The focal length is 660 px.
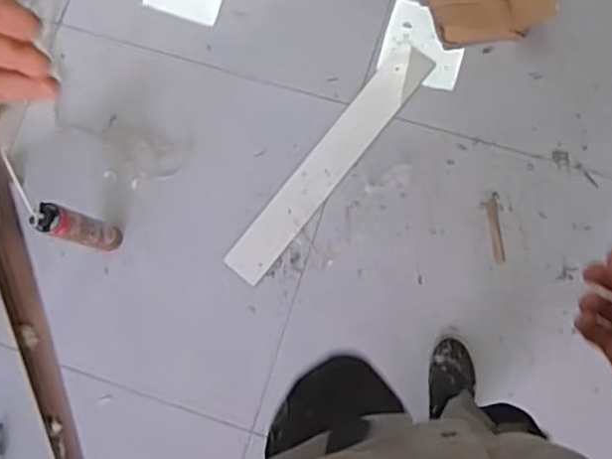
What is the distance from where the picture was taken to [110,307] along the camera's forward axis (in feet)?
5.060

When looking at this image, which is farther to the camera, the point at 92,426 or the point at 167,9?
the point at 167,9

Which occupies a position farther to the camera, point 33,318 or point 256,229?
point 256,229

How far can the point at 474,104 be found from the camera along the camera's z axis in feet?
4.984

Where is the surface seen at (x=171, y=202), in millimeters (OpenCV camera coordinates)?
(-318, -65, 1581)

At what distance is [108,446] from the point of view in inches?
58.88

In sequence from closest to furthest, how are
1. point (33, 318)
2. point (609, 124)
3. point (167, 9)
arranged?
point (33, 318) → point (609, 124) → point (167, 9)

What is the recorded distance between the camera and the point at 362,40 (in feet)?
5.190

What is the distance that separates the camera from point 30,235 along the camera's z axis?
151.3 cm

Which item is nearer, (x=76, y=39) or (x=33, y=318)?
(x=33, y=318)

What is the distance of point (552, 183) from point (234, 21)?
855 mm

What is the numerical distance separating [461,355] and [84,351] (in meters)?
0.840

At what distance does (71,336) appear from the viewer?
151.7cm

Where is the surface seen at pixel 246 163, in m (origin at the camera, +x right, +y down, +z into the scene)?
(-0.138, -0.155, 1.560)

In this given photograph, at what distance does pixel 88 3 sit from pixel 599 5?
3.947 ft

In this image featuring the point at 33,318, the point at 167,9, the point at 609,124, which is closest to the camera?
the point at 33,318

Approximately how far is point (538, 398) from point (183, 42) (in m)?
1.163

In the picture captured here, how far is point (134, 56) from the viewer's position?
5.204ft

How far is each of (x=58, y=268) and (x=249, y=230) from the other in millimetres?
449

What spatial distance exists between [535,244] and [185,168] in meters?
0.835

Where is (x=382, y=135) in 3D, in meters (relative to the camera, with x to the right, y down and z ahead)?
(0.179, -0.218, 1.528)

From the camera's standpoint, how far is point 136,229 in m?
1.576

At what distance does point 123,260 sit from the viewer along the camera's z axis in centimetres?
156.1
